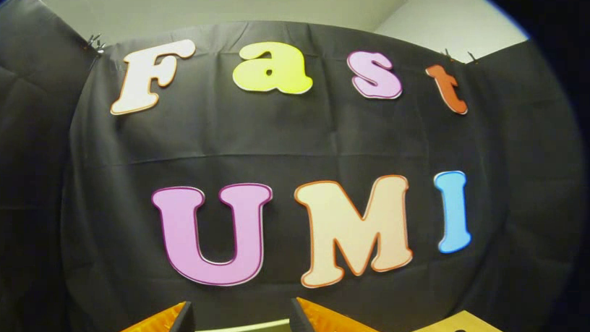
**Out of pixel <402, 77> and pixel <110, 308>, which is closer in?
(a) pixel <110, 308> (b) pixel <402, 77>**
a

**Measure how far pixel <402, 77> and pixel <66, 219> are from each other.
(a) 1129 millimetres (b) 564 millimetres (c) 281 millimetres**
a

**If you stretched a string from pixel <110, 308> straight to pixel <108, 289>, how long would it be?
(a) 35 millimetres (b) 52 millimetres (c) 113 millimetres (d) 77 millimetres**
d

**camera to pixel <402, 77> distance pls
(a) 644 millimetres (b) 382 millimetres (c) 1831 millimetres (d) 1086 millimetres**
a

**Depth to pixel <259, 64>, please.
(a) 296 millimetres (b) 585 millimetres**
b

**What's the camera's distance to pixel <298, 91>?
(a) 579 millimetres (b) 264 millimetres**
a

